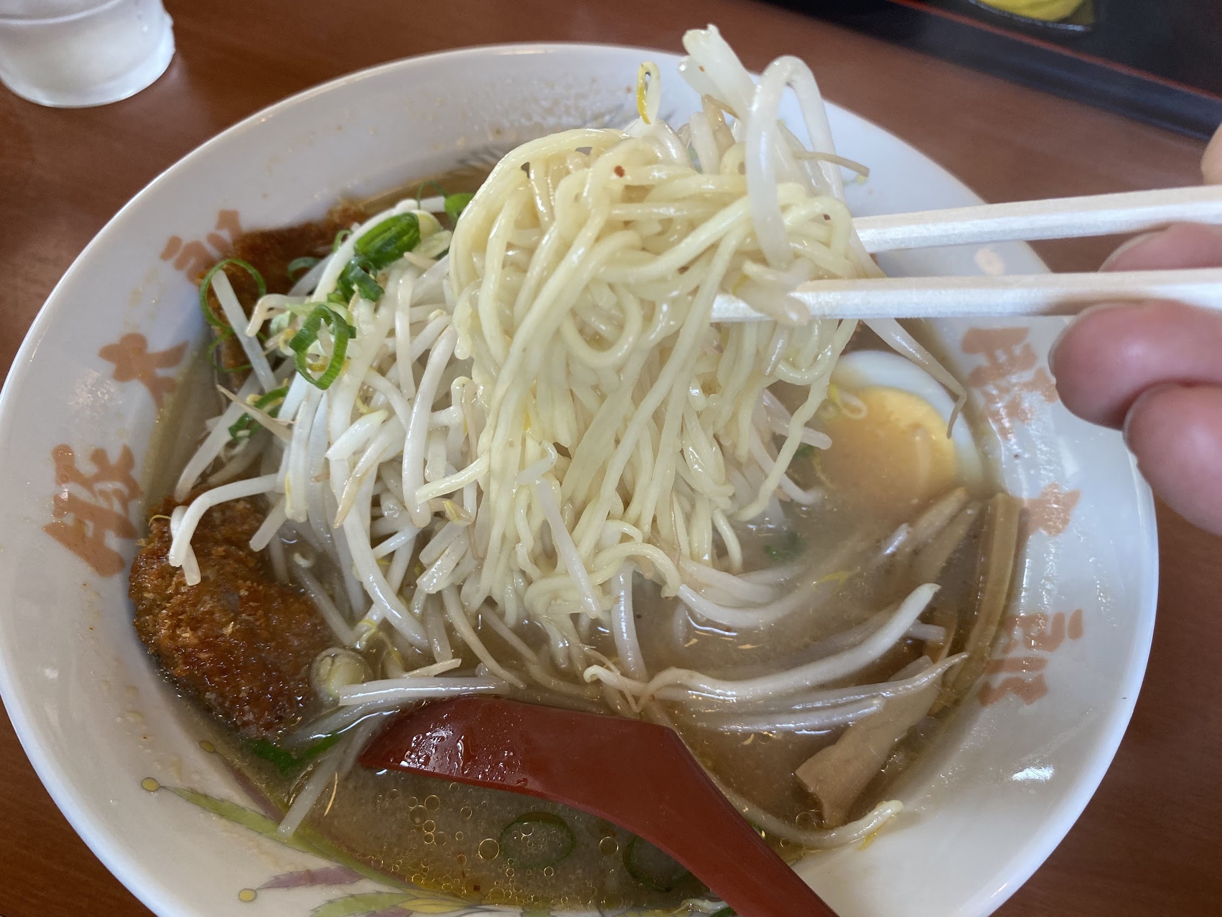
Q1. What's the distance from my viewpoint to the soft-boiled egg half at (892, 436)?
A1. approximately 22.3 cm

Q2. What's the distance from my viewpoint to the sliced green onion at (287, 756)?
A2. approximately 18.2 cm

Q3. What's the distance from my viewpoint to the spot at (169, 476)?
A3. approximately 20.4 cm

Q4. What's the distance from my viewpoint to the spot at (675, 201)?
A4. approximately 14.4 cm

